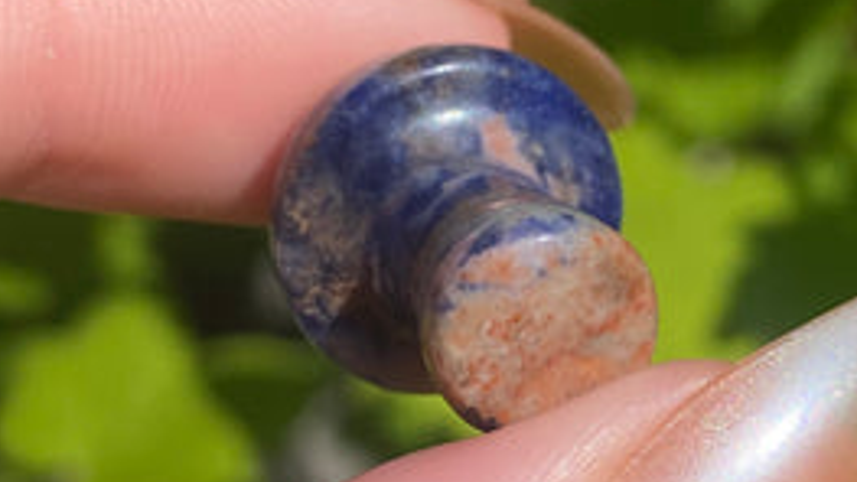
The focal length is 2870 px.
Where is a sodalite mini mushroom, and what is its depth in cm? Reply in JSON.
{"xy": [461, 236], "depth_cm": 11.9}
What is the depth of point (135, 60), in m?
0.148
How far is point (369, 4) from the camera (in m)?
0.148
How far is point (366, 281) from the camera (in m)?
0.129
